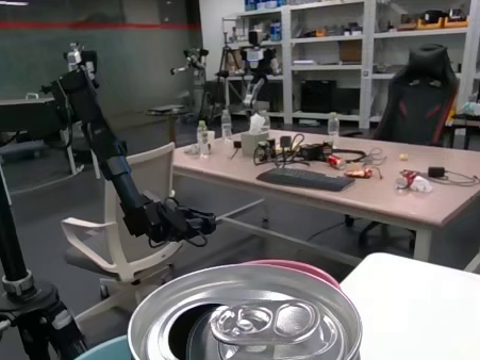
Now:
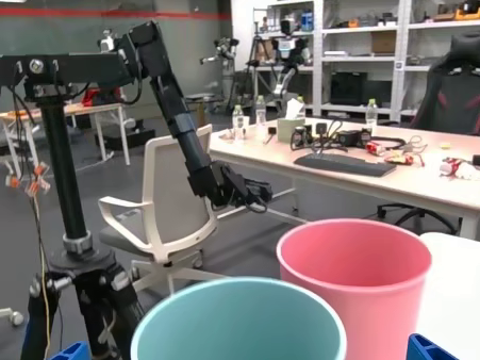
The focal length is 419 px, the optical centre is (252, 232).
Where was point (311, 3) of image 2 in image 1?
[278, 13]
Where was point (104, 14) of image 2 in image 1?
[73, 25]
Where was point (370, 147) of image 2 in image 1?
[331, 160]
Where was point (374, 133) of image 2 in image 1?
[335, 146]
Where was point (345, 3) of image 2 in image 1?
[312, 13]
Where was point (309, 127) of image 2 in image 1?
[272, 141]
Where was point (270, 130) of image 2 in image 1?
[236, 144]
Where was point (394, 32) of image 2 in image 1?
[360, 41]
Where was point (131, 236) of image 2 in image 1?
[95, 257]
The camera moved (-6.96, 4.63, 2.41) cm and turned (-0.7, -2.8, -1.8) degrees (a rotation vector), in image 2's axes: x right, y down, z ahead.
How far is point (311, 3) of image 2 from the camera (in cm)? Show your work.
Match in image 1: (278, 13)
Lens distortion: small
With the camera's turn undone = (278, 13) rotated by (0.7, 2.8, 1.8) degrees = (306, 7)
Parallax in x = 306 - 311 = -5 px, too small to triangulate
Depth: about 700.8 cm
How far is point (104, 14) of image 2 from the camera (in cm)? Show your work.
Match in image 1: (73, 25)
Lens distortion: small
With the camera's turn undone = (73, 25) rotated by (0.7, 2.8, 1.8) degrees = (102, 17)
Parallax in y = 17 - 14 = 3 px, too small to triangulate
Depth: about 677.7 cm
